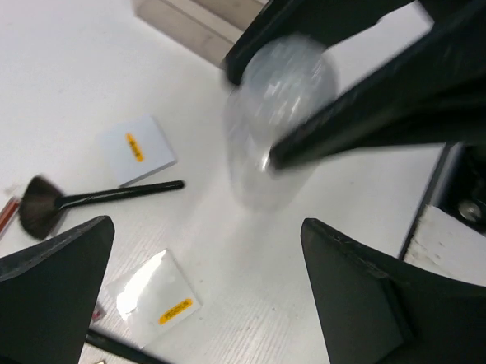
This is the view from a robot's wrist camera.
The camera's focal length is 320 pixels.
Which direction and how far sideways to align the fingertips with the brush at pixel (44, 206) in cm?
Answer:
19.0 cm to the left
How far is the brush at pixel (44, 206) from me, looking through this camera in cm?
Answer:
35.6 cm
